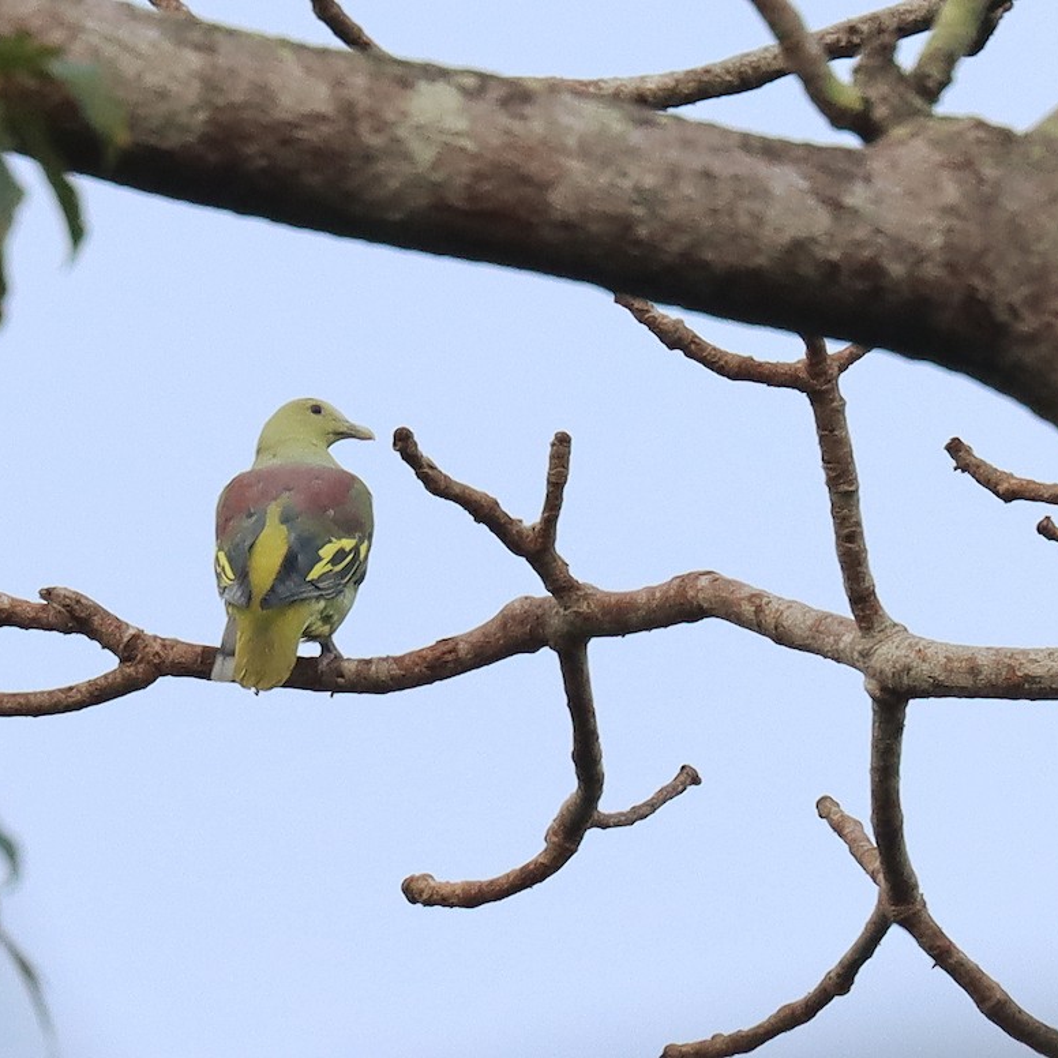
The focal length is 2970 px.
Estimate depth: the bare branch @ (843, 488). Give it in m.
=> 2.02 metres
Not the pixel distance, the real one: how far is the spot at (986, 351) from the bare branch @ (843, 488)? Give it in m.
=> 0.57 metres
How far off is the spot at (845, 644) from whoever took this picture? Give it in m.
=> 1.97 metres
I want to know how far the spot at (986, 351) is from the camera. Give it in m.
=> 1.45 metres
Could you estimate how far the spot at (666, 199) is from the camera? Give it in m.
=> 1.44 metres
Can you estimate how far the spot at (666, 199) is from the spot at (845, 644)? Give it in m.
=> 0.60 metres
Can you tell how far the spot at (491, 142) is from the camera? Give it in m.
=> 1.44 metres
